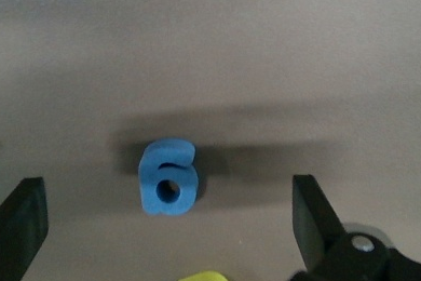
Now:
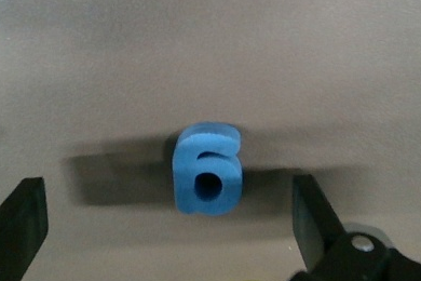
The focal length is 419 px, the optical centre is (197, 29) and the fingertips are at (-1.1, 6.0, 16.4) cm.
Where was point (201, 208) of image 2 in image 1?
[164, 208]
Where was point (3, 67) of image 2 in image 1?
[1, 88]
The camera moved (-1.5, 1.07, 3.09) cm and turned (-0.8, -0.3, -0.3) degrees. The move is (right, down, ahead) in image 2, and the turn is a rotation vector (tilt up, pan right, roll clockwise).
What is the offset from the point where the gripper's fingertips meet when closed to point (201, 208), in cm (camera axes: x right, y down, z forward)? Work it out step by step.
In image 1: (164, 208)
Lens distortion: small
Without the rotation = (164, 208) rotated by (0.8, 0.3, 0.3) degrees = (165, 201)
Parallax in x = 165 - 201 = -36 px
Pixels from centre = 165 - 197 = -32 px
Depth = (focal length × move right - pixels from centre × move ahead) / parallax = (419 × (-1.5) - (-32) × 3.09) / (-36) = (-628.5 - (-98.88)) / (-36) = -529.62 / (-36) = 14.7 cm
Right of the camera = (x - centre x) × depth / focal length = (201 - 197) × 14.7 / 419 = 0.1 cm
Down from the camera = (y - centre y) × depth / focal length = (208 - 29) × 14.7 / 419 = 6.3 cm
Offset = (right, down, depth) - fingertips = (0.1, 6.3, 14.7) - (-1.1, 6.0, 16.4) = (1.2, 0.3, -1.7) cm
Between the fingers? yes
